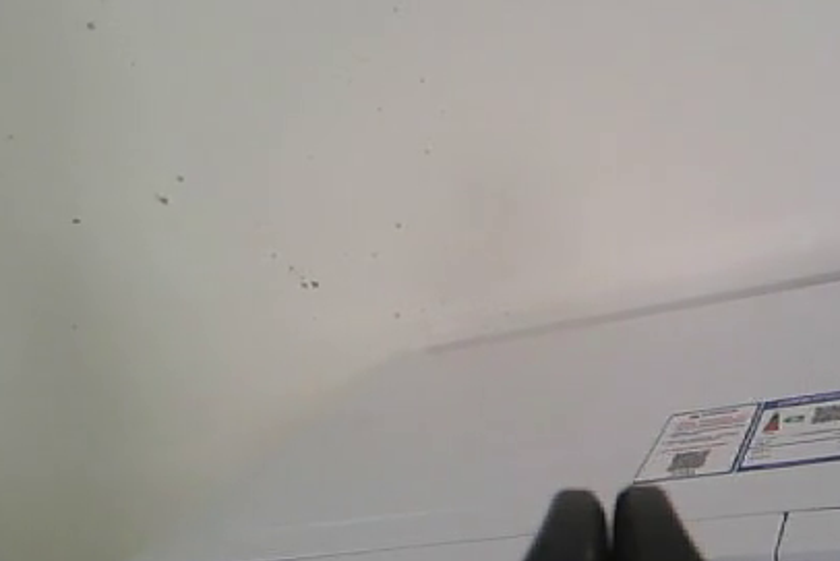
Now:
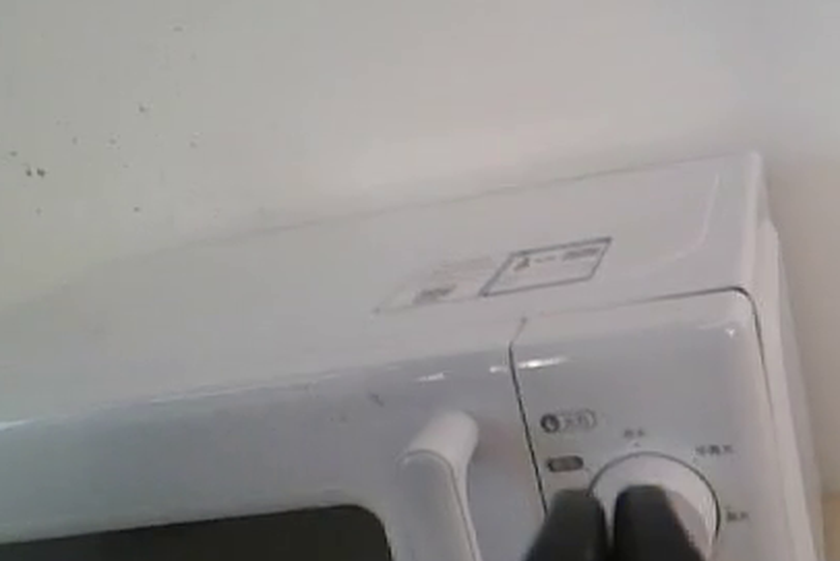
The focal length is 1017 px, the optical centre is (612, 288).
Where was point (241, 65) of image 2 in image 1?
[484, 184]
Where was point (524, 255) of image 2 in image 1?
[772, 409]
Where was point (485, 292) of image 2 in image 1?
[739, 465]
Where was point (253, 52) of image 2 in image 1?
[495, 172]
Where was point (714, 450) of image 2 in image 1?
out of view
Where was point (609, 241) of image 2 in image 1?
out of view
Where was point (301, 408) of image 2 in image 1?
out of view
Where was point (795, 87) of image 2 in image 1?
out of view
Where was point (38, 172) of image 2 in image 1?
[311, 285]
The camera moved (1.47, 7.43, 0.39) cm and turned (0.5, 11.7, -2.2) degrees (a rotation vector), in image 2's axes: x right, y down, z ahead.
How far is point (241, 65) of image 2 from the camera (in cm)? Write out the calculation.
Same point in image 1: (484, 184)
Lens distortion: small
With the camera's turn undone = (484, 184) rotated by (-0.5, -11.7, 2.2) degrees = (269, 179)
Parallax in y = 179 - 65 = 114 px
Pixels from centre = 179 - 288 = -109 px
Depth = (focal length * move down - pixels from centre * move ahead) / parallax = (1017 * 7.43 - (-109) * 0.39) / 114 = (7556.31 - (-42.51)) / 114 = 7598.82 / 114 = 66.7 cm
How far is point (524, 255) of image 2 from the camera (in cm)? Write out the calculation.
Same point in image 1: (772, 409)
Lens distortion: small
With the camera's turn undone = (772, 409) rotated by (-0.5, -11.7, 2.2) degrees = (558, 419)
Parallax in y = 419 - 255 = 164 px
Pixels from centre = 419 - 288 = 131 px
Depth = (focal length * move down - pixels from centre * move ahead) / parallax = (1017 * 7.43 - 131 * 0.39) / 164 = (7556.31 - 51.09) / 164 = 7505.22 / 164 = 45.8 cm
